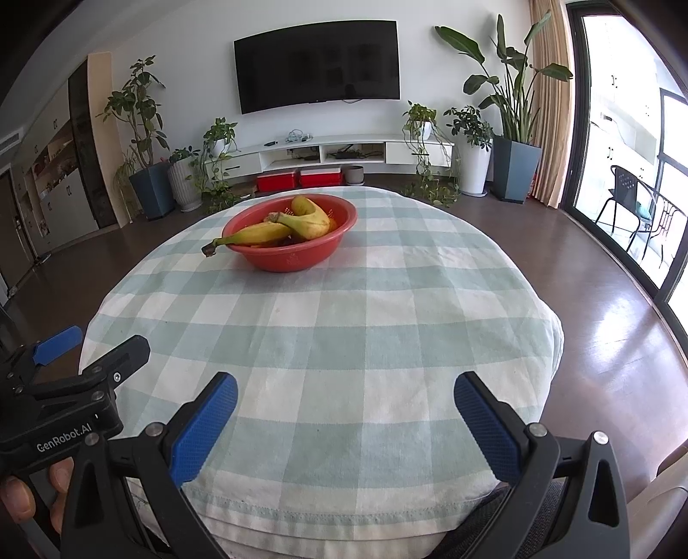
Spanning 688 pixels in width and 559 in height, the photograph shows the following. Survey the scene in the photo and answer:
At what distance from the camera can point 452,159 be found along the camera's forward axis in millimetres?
1805

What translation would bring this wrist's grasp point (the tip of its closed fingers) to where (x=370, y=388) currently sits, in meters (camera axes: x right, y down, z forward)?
(0.021, 0.041, 0.088)

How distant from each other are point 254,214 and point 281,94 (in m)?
2.056

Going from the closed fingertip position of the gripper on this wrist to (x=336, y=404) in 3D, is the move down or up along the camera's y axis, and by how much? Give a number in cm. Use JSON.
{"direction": "down", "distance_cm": 5.1}

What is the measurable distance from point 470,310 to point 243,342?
0.828 feet

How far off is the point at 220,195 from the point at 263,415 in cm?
225.5

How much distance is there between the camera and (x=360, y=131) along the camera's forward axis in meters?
1.963

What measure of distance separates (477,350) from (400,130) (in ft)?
7.537

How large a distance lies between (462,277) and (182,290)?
39.7 centimetres

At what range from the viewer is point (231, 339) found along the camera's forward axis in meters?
0.268

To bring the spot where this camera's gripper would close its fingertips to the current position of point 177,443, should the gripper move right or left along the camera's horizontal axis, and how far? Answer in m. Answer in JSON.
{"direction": "left", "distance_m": 0.051}

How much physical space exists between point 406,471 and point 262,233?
29.4cm

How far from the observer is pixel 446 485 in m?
0.143

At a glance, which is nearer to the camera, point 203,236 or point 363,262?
point 363,262

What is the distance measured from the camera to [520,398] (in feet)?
0.613

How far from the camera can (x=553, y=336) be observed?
24.3 centimetres

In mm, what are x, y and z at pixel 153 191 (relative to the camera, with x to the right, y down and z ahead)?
(-1803, -1011, 1852)

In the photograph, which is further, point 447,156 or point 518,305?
point 447,156

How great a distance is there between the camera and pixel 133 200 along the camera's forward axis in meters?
2.135

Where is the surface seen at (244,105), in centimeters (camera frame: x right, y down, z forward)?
(-86.9, -168.0, 171.7)

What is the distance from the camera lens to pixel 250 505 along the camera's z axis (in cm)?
13.6

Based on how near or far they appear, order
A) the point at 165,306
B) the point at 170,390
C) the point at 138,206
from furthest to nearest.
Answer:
the point at 138,206 → the point at 165,306 → the point at 170,390

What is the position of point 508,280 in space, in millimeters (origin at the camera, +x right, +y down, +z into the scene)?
(226, -26, 315)

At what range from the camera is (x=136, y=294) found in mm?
339

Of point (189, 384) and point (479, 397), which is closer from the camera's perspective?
point (479, 397)

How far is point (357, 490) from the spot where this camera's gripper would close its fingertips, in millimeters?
99

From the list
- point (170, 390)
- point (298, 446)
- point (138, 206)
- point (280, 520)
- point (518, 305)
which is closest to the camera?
point (280, 520)
